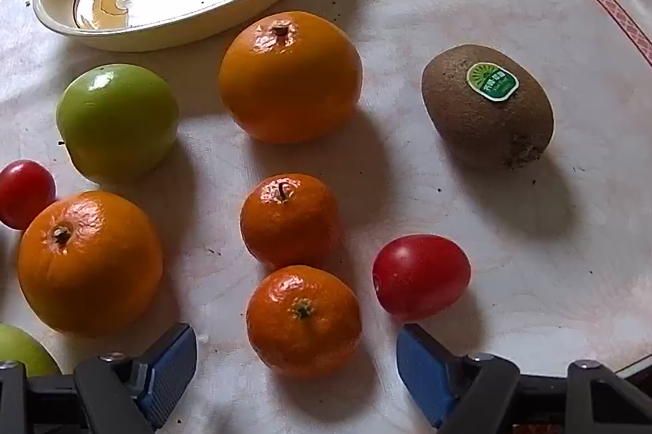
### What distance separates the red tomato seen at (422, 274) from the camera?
Approximately 16.4 centimeters

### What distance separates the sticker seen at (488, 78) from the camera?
Approximately 18.2 centimeters

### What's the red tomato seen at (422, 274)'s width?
Approximately 3.5 centimeters

